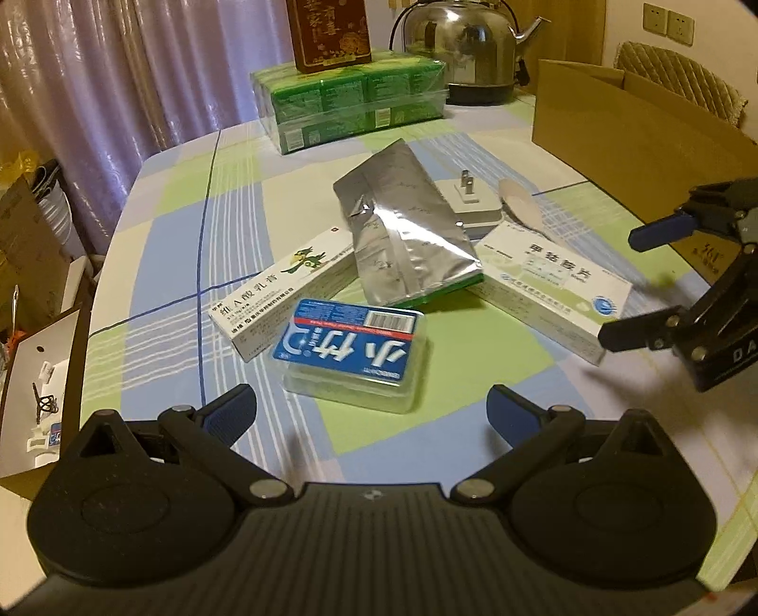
1. Is a leftward move in the image the correct choice for getting from the shrink-wrapped green pack to the white plug adapter?
Options: no | yes
no
2. Measuring horizontal pixel position from the image's left edge, is the shrink-wrapped green pack nearer to that edge than the steel kettle?
Options: yes | no
yes
